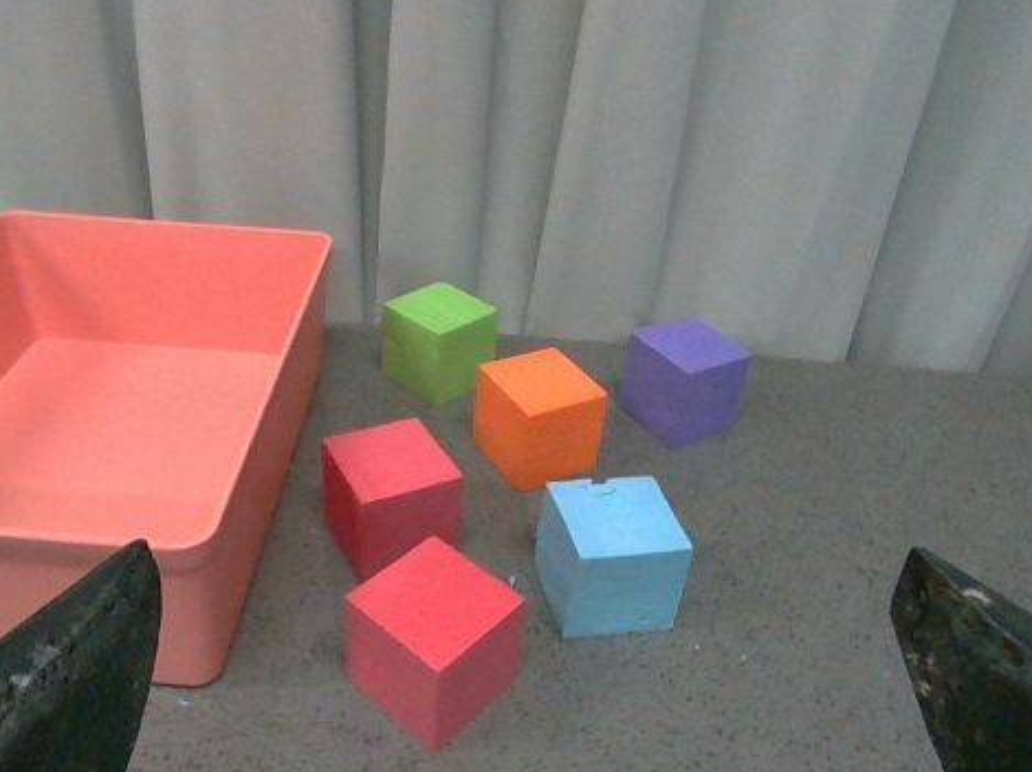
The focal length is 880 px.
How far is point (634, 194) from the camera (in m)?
0.65
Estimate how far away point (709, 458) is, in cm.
60.4
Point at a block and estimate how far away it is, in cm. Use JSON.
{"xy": [432, 623], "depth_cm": 38.8}
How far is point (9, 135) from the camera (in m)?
0.65
